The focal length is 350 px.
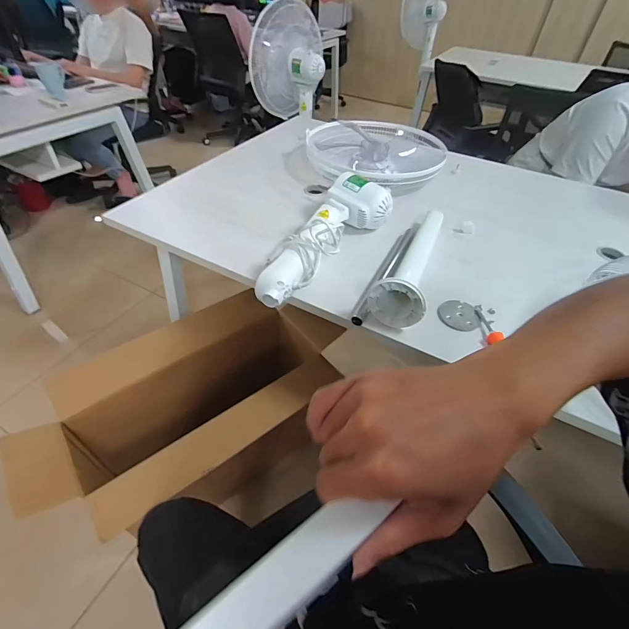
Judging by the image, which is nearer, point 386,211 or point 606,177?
point 386,211

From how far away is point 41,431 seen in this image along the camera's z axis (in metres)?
0.771

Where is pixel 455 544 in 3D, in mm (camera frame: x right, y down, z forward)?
(217, 354, 542)

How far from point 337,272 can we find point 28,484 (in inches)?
30.58

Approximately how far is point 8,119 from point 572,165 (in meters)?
2.347

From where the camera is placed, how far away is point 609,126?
1369 mm

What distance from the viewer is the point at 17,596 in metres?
0.979

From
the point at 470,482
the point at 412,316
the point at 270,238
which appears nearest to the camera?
the point at 470,482

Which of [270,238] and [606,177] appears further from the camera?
[606,177]

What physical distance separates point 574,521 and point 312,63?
2.199 metres

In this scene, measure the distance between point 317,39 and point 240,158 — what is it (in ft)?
3.058

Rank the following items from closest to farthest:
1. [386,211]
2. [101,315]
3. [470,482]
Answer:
1. [470,482]
2. [386,211]
3. [101,315]

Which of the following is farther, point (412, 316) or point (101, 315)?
point (101, 315)

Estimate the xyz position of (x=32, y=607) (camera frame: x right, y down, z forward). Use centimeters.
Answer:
(-77.9, 80.9, 97.2)

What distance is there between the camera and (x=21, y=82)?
1.795 m

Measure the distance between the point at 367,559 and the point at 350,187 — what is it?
0.837 metres

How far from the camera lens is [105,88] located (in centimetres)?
187.9

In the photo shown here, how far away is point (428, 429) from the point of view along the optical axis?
6.96 inches

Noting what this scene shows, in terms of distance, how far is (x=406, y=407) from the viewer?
183 millimetres

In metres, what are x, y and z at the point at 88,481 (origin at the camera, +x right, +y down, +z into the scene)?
(-0.572, 0.422, 0.889)

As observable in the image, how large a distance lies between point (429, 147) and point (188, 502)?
1288 mm

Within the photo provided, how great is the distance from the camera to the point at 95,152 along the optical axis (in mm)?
2243

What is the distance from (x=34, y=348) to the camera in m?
1.752
